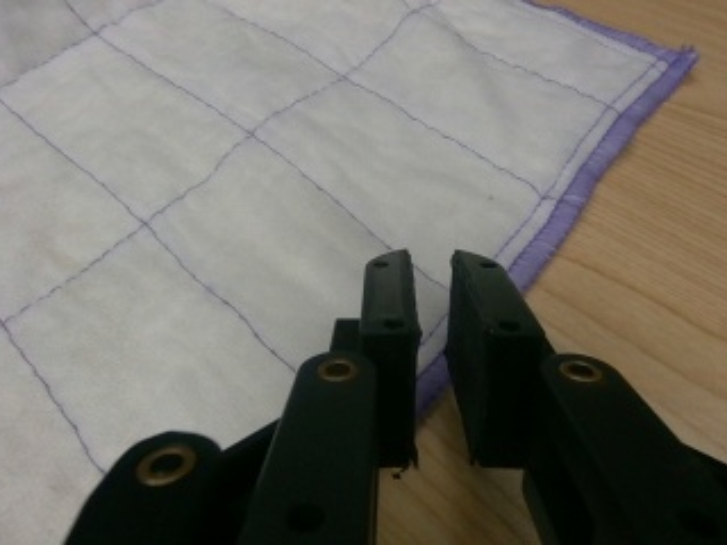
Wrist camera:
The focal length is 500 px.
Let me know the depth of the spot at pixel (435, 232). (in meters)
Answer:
0.144
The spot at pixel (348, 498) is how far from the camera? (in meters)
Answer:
0.050
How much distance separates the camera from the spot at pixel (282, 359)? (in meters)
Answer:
0.125
